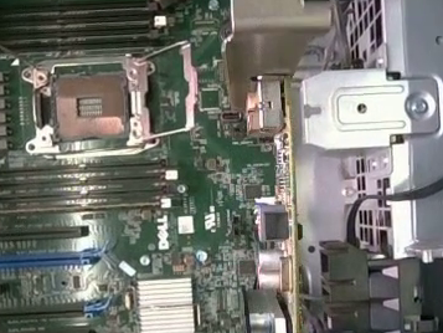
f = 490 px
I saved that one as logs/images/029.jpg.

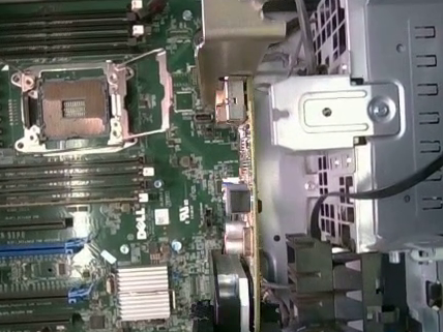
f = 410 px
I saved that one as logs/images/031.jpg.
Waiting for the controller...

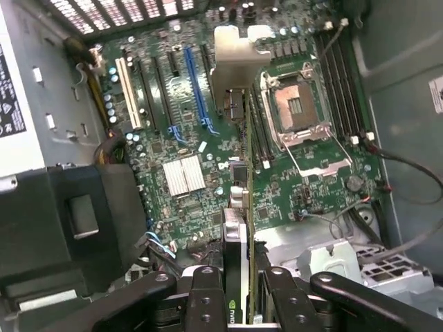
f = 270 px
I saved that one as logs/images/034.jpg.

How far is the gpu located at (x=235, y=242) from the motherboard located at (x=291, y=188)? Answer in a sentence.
The direct distance between the gpu located at (x=235, y=242) and the motherboard located at (x=291, y=188) works out to 23.6 cm.
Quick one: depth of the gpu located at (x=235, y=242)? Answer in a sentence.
In camera coordinates, the gpu located at (x=235, y=242) has a depth of 13.2 cm.
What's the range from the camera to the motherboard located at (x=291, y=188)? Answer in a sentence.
The motherboard located at (x=291, y=188) is at a depth of 35.2 cm.
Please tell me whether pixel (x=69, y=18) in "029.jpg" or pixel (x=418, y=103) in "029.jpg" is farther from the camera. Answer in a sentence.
From the camera's viewpoint, the farther of pixel (x=69, y=18) in "029.jpg" and pixel (x=418, y=103) in "029.jpg" is pixel (x=69, y=18) in "029.jpg".
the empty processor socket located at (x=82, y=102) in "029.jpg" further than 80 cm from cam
no
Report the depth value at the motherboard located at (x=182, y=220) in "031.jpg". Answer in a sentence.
The depth of the motherboard located at (x=182, y=220) in "031.jpg" is 34.7 cm.
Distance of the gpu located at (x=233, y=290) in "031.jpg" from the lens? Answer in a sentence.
The range from the camera to the gpu located at (x=233, y=290) in "031.jpg" is 13.4 cm.
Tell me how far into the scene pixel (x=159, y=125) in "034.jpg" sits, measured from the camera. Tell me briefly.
Pixel (x=159, y=125) in "034.jpg" appears at a camera distance of 34.3 cm.
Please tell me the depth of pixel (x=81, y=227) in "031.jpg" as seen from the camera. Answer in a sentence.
The picture puts pixel (x=81, y=227) in "031.jpg" at a depth of 34.2 cm.
